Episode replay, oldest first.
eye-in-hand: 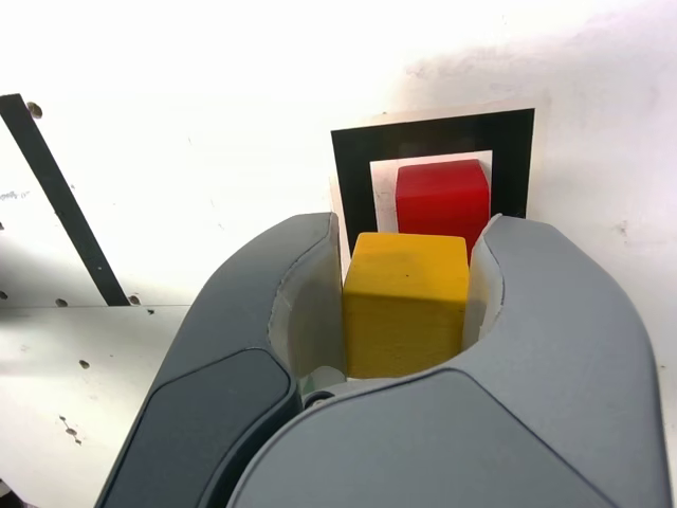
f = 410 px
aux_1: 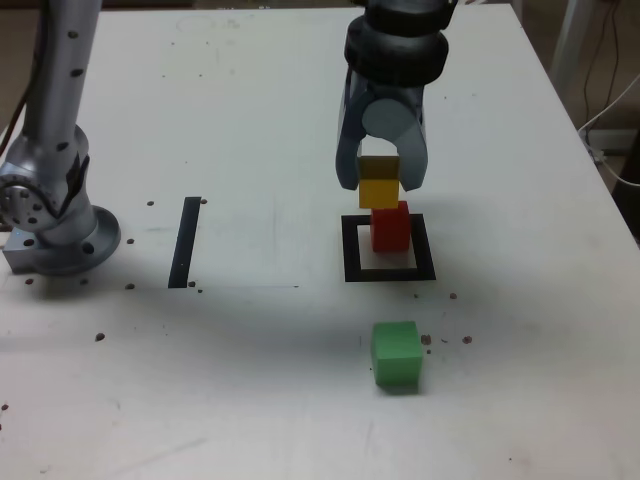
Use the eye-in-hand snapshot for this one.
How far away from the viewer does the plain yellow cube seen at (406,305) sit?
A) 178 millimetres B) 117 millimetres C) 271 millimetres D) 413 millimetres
B
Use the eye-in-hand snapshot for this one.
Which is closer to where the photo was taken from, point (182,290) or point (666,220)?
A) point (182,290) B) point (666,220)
B
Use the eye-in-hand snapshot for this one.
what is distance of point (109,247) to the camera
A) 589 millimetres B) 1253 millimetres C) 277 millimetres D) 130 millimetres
C
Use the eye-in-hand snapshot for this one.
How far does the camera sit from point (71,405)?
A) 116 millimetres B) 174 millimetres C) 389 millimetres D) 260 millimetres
C
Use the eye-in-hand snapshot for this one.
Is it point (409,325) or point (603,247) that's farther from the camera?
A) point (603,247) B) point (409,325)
A
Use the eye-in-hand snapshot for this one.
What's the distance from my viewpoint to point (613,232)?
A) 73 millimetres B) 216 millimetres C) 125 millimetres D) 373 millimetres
B
